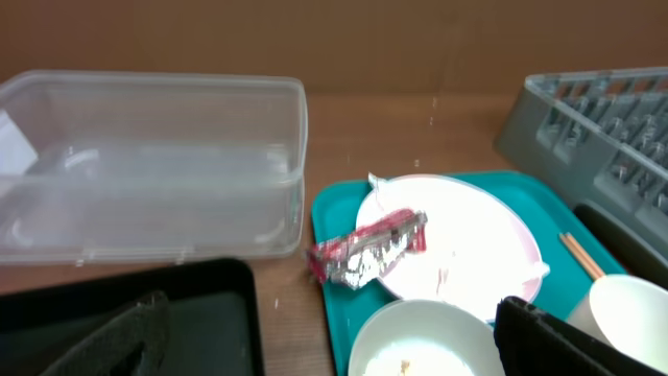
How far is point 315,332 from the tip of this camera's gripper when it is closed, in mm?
212

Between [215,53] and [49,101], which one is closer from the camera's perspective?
[49,101]

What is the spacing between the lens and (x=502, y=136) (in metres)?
0.50

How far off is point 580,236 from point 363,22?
1.396 ft

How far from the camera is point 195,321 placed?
283 mm

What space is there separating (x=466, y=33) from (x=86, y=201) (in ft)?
1.94

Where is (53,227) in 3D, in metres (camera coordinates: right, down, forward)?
(-0.256, 0.035, 0.306)

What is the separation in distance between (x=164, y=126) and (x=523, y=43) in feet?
2.00

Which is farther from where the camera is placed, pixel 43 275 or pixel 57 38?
pixel 57 38

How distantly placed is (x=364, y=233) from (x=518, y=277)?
0.16m

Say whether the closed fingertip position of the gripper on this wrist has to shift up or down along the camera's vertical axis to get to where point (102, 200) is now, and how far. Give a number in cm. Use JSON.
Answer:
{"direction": "up", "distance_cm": 2.5}

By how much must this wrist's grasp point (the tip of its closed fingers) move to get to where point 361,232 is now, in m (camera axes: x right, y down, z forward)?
(0.025, 0.005, 0.207)

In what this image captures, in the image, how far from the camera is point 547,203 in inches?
16.36

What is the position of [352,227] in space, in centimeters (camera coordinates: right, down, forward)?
(1.9, 4.2, 37.2)

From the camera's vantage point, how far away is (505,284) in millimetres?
325

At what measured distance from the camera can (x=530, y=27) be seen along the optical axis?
1.922 ft

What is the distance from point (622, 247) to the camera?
1.189ft

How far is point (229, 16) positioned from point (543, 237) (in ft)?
1.71

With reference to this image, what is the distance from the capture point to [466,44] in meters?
0.59

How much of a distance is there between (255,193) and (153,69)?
40.1 cm

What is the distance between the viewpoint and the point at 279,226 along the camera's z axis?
338 mm

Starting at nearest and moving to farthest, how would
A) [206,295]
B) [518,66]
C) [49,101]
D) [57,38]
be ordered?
1. [206,295]
2. [49,101]
3. [57,38]
4. [518,66]

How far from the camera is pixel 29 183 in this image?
0.827ft

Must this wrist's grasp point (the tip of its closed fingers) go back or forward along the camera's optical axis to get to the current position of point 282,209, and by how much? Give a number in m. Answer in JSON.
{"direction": "forward", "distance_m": 0.211}

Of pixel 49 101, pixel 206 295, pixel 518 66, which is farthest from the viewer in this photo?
pixel 518 66

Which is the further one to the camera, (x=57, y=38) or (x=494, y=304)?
(x=57, y=38)

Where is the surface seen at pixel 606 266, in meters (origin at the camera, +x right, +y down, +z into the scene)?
(0.282, 0.080, 0.347)
